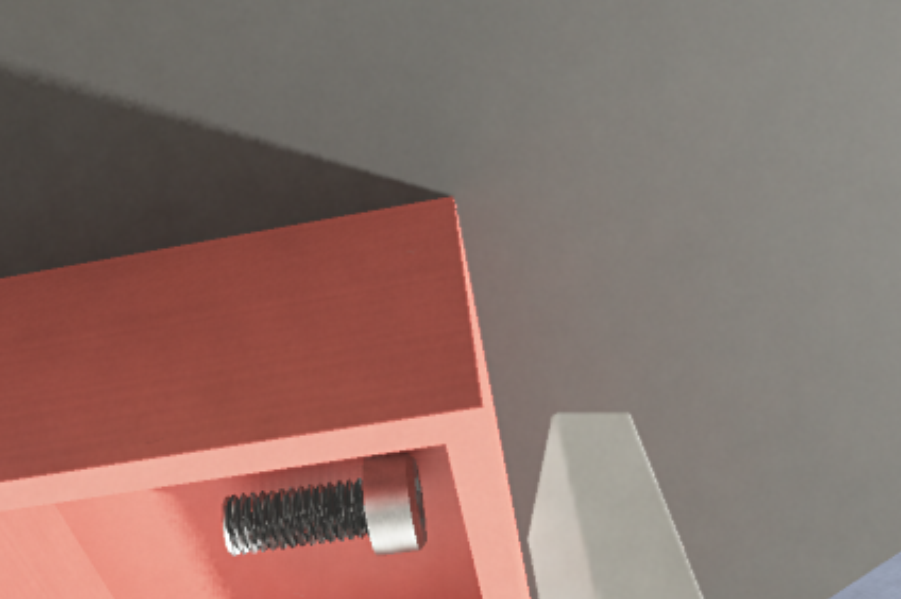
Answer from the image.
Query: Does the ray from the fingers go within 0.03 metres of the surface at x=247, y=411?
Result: no
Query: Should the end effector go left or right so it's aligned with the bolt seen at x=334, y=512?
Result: right
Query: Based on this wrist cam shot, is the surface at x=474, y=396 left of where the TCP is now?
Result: no
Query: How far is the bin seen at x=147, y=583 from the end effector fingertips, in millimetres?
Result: 206 millimetres
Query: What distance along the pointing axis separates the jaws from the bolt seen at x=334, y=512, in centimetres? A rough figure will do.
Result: 9 centimetres
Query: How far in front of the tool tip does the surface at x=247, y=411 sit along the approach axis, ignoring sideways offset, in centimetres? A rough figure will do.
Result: 5 centimetres
